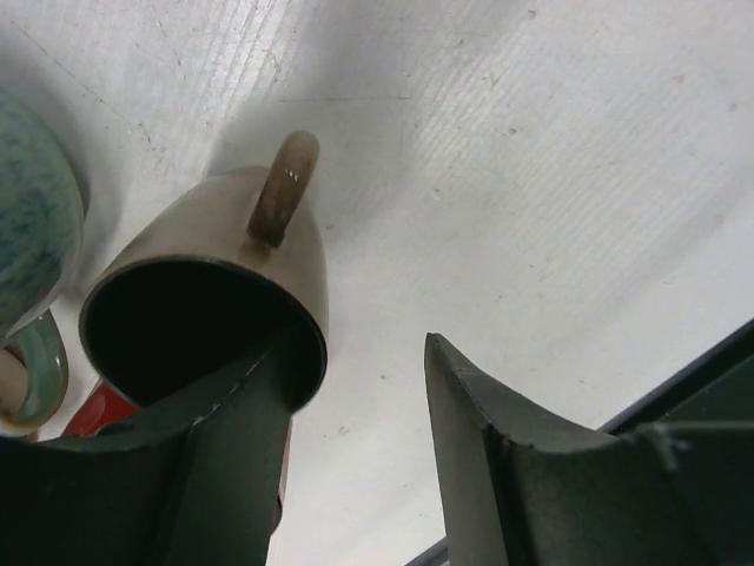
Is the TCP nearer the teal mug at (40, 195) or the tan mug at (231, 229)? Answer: the tan mug
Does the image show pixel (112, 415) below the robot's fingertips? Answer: yes
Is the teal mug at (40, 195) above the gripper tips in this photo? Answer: yes
